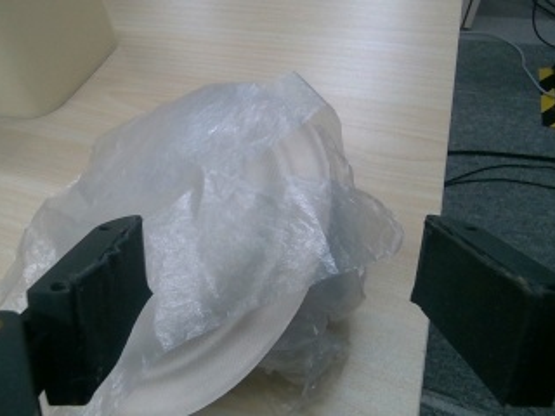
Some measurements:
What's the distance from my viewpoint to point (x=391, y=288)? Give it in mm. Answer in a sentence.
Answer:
The range from the camera to point (x=391, y=288) is 203 mm.
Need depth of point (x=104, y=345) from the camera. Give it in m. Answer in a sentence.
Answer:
Point (x=104, y=345) sits 0.072 m from the camera.
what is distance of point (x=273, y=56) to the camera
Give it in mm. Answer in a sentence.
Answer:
The estimated depth of point (x=273, y=56) from the camera is 347 mm.
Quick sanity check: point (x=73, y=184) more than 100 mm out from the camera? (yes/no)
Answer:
yes
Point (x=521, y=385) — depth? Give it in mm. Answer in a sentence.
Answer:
Along the camera's viewing axis, point (x=521, y=385) is 71 mm out.
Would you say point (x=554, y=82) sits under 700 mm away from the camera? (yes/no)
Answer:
no
